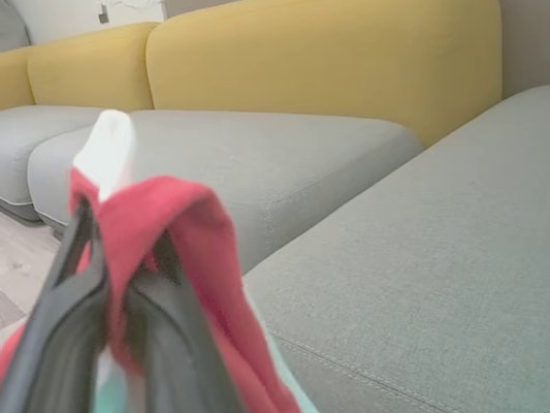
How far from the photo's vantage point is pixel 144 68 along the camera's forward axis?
2021 millimetres

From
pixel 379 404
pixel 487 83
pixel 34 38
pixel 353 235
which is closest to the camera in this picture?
pixel 379 404

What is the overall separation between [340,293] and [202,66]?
1297 millimetres

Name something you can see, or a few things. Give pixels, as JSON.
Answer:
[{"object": "red fabric", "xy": [196, 236]}]

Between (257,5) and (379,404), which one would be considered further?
(257,5)

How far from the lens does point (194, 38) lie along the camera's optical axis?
5.671ft

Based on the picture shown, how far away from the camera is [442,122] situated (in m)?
1.294

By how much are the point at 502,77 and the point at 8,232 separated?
1.683 meters

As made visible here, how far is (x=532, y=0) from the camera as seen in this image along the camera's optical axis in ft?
4.293

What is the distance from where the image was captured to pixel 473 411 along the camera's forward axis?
0.496 metres

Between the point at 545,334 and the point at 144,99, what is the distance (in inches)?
71.01

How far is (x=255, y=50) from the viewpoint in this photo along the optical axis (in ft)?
5.091

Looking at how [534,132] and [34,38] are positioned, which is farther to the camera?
[34,38]

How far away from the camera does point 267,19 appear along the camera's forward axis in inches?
58.78

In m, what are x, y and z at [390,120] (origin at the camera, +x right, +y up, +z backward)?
(0.276, 0.217, -1.353)

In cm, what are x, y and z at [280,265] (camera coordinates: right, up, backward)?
(0.3, -7.8, -71.4)

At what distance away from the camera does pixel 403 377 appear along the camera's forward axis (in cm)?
53.2

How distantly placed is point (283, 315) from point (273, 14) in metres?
1.088
